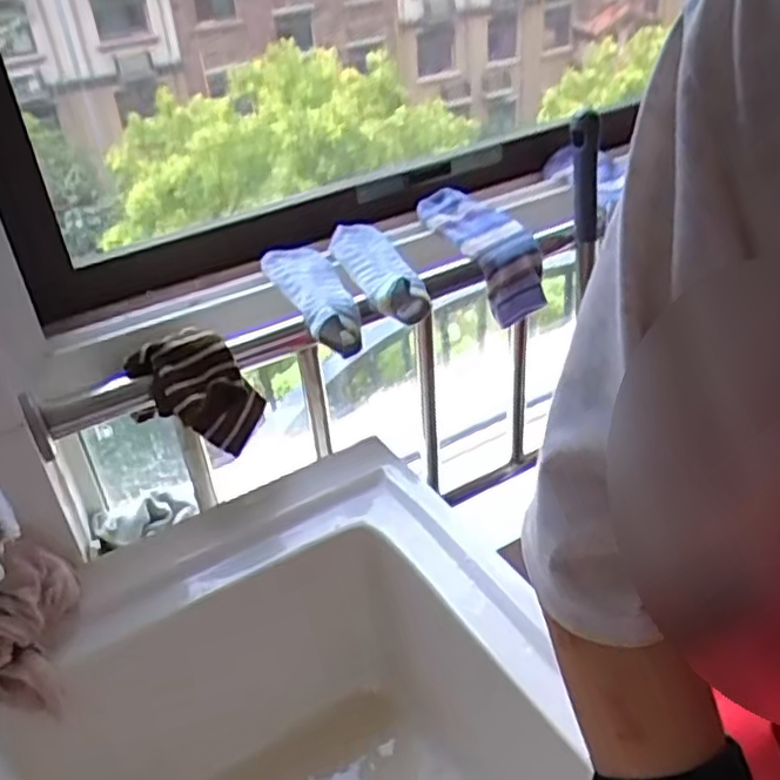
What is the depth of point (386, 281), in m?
0.77
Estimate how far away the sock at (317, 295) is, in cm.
76.2
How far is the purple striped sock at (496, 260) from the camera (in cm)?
85.1
